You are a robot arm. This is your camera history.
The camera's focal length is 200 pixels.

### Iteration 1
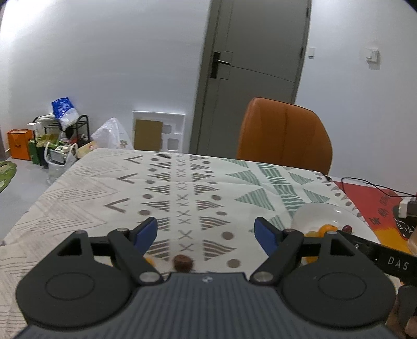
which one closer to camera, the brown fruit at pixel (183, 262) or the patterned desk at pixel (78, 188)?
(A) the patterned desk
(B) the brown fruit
B

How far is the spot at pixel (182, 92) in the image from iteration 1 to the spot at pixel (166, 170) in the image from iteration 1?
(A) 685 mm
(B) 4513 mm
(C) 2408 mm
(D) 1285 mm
D


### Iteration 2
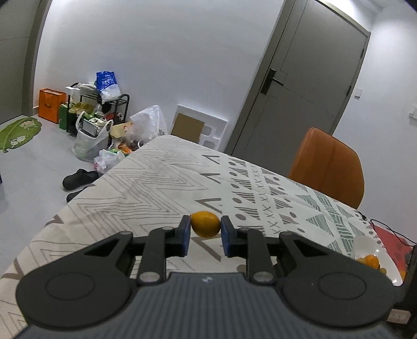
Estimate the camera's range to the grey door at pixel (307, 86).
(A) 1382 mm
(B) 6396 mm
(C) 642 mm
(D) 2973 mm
A

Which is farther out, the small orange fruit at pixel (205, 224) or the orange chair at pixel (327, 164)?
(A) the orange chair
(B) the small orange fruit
A

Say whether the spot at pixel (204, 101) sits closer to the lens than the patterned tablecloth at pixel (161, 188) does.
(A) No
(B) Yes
A

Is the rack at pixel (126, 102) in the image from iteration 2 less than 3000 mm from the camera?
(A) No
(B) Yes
B


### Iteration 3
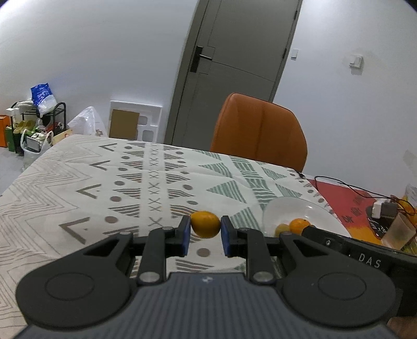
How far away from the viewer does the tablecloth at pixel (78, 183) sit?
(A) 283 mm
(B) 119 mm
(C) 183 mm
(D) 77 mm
A

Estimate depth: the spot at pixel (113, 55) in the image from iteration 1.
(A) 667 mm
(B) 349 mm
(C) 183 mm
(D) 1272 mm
D

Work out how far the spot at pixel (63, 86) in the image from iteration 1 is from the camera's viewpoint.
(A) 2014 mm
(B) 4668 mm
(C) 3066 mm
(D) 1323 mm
D

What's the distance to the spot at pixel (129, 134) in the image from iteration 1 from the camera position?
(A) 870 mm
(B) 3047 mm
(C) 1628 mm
C

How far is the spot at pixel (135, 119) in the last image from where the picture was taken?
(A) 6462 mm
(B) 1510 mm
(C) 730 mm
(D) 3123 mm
B

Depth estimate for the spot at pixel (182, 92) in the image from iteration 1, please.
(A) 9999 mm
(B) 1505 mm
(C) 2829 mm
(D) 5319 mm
B

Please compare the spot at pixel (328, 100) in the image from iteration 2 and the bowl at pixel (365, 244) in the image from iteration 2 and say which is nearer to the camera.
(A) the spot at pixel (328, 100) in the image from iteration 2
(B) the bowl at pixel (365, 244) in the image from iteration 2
B

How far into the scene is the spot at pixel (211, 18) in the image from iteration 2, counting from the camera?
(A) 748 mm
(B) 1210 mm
B

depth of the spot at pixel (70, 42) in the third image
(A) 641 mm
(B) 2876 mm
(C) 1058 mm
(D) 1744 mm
C

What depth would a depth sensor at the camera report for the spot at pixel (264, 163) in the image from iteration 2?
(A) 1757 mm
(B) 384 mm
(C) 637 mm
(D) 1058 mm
A

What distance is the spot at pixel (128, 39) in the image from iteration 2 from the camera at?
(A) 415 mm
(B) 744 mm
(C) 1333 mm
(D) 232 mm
C

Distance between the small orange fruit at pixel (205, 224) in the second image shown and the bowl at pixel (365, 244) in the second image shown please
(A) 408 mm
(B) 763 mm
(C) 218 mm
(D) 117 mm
A

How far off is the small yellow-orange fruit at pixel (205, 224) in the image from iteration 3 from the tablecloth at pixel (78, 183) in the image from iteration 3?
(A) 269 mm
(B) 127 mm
A

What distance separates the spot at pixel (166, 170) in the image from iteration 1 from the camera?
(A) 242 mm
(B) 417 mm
B

